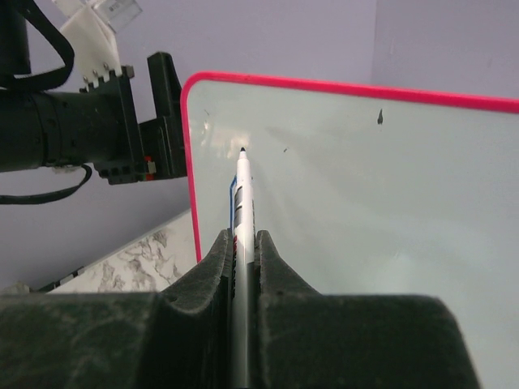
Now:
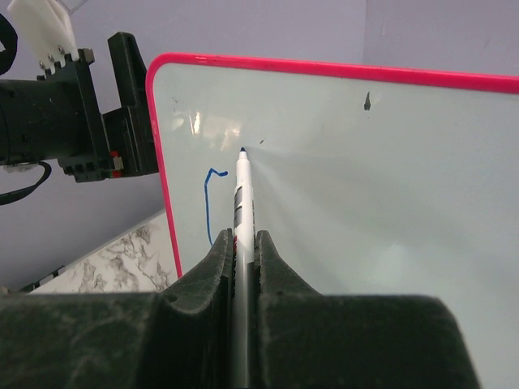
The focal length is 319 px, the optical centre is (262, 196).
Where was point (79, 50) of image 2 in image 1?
[122, 67]
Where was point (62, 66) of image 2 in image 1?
[106, 80]
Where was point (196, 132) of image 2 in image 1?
[224, 141]
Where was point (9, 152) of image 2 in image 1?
[59, 155]
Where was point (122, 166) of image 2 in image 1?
[154, 170]
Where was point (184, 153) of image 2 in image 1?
[212, 159]
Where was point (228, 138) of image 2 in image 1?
[253, 147]
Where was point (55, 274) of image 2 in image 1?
[75, 274]
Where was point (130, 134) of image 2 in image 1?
[164, 141]
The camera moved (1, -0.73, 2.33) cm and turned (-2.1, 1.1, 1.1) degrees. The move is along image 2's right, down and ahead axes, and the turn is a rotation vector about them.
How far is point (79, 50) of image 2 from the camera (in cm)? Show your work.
In image 1: (122, 67)
Lens distortion: small
Corrected for the turn = (122, 67) rotated by (2.1, -1.1, -1.1) degrees = (110, 55)
Shift in x = 110 - 79 = 31 px
Pixels from centre = 110 - 262 = -152 px
Depth = (focal length * move right - pixels from centre * move ahead) / shift = (319 * 1 - (-152) * 2.33) / 31 = (319 - (-354.16)) / 31 = 673.16 / 31 = 21.7 cm
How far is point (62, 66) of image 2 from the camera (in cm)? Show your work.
In image 1: (106, 80)
Lens distortion: small
Corrected for the turn = (106, 80) rotated by (2.1, -1.1, -1.1) degrees = (94, 69)
Shift in x = 94 - 62 = 32 px
Pixels from centre = 94 - 262 = -168 px
Depth = (focal length * move right - pixels from centre * move ahead) / shift = (319 * 1 - (-168) * 2.33) / 32 = (319 - (-391.44)) / 32 = 710.44 / 32 = 22.2 cm
